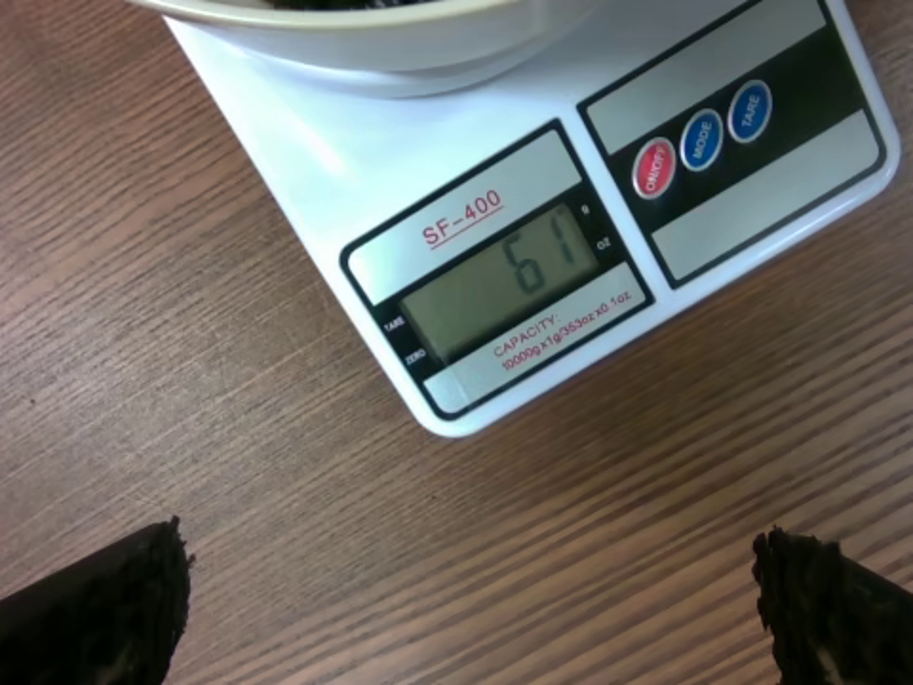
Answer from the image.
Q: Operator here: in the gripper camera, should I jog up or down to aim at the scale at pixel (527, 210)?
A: Up
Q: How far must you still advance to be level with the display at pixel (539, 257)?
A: 8.7 cm
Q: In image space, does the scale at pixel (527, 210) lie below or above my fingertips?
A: Above
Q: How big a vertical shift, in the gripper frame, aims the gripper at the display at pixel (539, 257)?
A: Up by 2.1 cm
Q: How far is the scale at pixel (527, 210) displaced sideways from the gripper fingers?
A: Right by 1.1 cm
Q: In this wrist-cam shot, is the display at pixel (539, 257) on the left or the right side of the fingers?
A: Right
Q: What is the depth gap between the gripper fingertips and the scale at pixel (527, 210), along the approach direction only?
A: 9.0 cm
